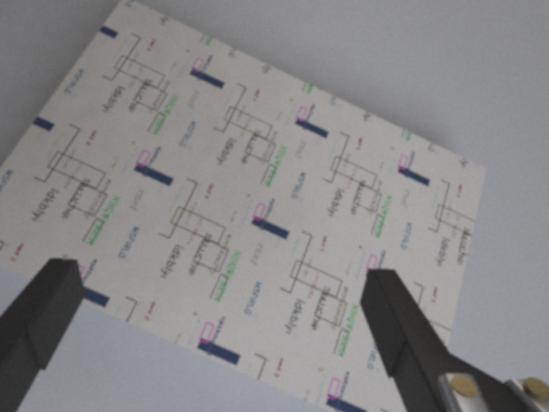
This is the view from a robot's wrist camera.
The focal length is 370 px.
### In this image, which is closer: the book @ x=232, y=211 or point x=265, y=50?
book @ x=232, y=211

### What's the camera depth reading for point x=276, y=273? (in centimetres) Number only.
15.6

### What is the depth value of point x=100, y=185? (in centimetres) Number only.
15.0

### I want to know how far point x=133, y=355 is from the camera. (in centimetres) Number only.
14.9

